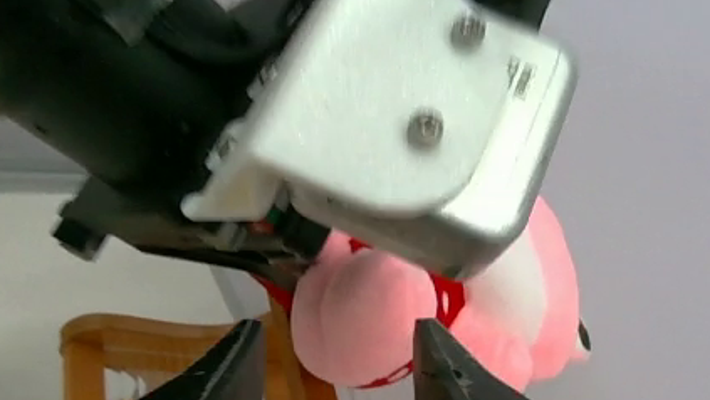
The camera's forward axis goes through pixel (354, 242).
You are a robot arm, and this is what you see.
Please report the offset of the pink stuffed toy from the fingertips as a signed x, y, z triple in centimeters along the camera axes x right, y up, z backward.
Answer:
(0.6, 0.1, -6.3)
